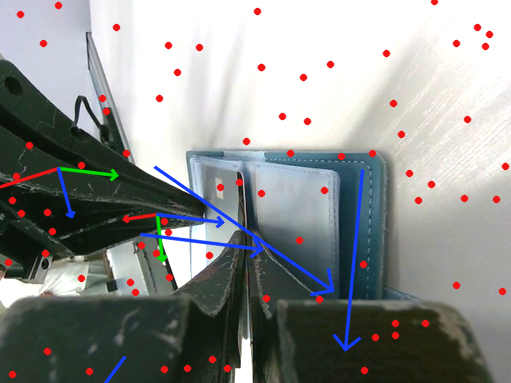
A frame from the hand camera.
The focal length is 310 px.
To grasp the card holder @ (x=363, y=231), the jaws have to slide right.
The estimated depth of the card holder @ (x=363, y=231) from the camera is 9.3 cm.
